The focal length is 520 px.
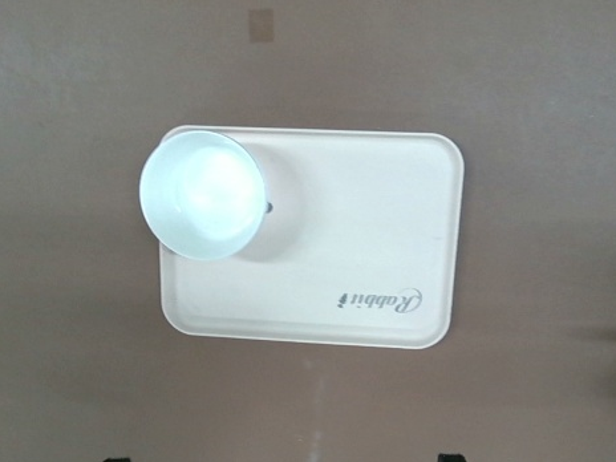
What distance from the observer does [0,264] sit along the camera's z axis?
0.580m

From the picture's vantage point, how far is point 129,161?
54.7cm

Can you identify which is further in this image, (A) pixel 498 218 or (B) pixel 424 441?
(B) pixel 424 441

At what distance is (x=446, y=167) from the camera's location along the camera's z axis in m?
0.510

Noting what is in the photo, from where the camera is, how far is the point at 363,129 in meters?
0.516

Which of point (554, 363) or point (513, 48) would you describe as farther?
point (554, 363)

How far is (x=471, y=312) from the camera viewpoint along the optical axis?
52.9cm

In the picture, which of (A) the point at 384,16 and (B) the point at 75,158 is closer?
(A) the point at 384,16

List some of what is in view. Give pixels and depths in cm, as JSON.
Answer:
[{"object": "white round bowl", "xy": [203, 194], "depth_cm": 52.7}, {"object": "cream rectangular tray", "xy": [383, 232], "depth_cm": 52.7}]

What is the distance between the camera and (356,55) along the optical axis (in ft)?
1.664

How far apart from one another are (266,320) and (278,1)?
12.56 inches

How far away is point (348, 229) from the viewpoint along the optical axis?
0.530 meters

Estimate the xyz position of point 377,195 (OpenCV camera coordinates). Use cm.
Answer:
(7.0, -3.5, 52.2)

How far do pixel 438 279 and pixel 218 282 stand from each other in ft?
0.765

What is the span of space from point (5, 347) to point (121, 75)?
0.340 m

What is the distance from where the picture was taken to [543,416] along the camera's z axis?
0.536 metres

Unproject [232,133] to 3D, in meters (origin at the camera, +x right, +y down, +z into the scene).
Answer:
(-0.075, -0.097, 0.529)

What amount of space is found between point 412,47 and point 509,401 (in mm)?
380
